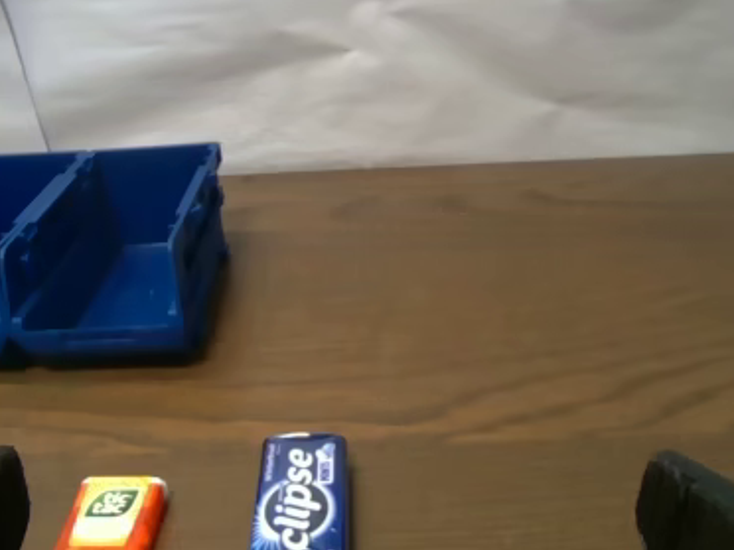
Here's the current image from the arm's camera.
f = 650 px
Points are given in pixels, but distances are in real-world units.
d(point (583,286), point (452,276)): 8.6 centimeters
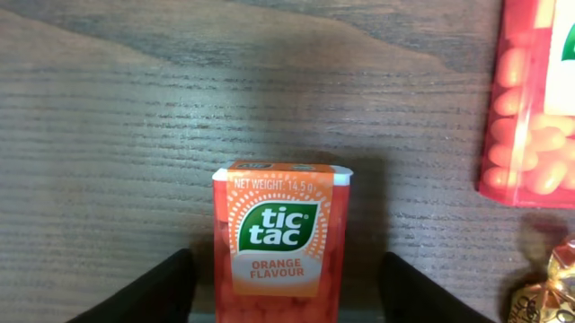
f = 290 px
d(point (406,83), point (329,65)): 2.6 centimeters
